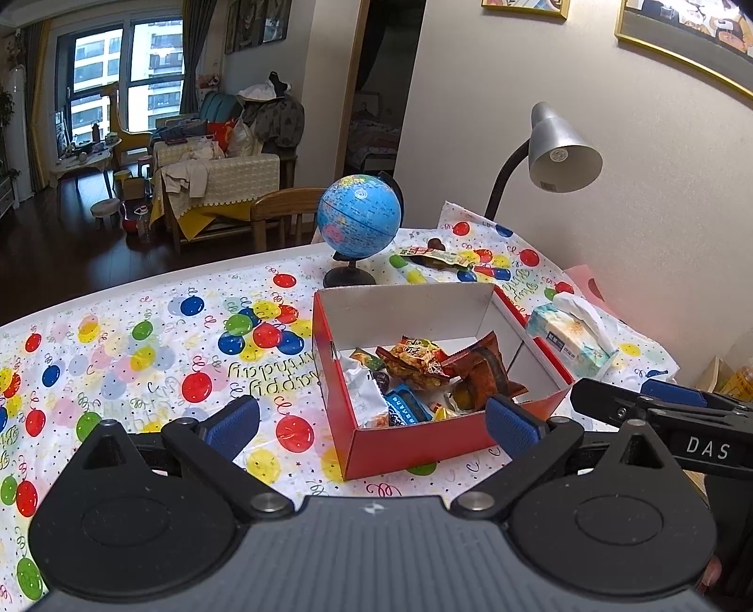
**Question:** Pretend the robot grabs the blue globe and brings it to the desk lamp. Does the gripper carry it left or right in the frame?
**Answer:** right

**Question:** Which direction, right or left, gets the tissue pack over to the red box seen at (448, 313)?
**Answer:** left

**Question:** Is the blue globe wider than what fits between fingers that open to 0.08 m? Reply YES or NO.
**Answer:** YES

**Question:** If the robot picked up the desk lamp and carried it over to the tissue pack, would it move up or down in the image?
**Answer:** down

